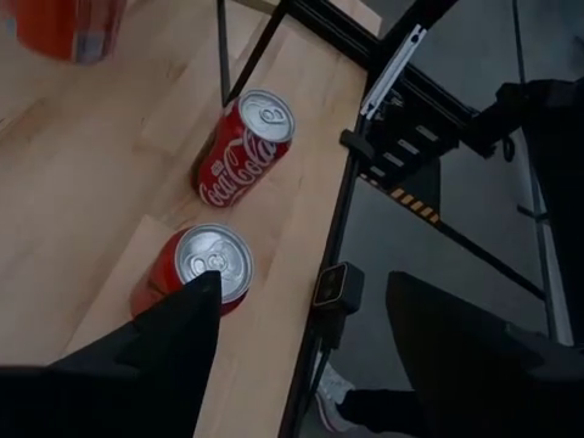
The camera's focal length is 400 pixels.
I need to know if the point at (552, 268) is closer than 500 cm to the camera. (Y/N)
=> Y
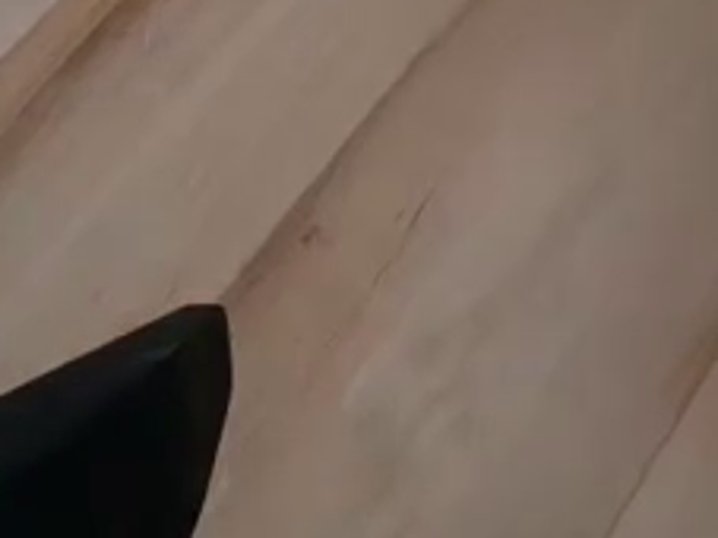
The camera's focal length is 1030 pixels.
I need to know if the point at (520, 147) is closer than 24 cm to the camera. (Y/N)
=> N
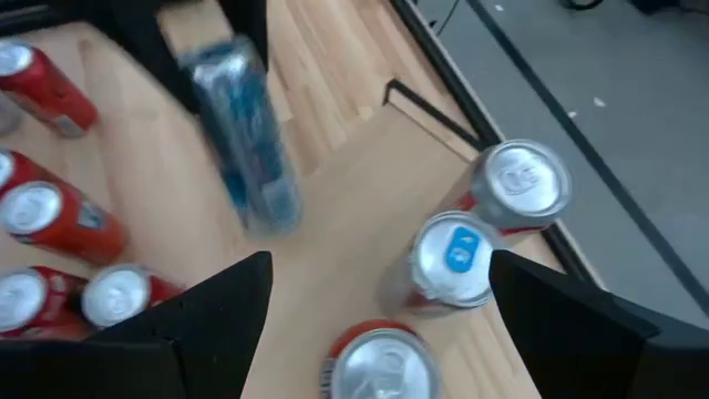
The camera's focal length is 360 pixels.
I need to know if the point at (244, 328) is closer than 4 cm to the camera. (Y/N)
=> N
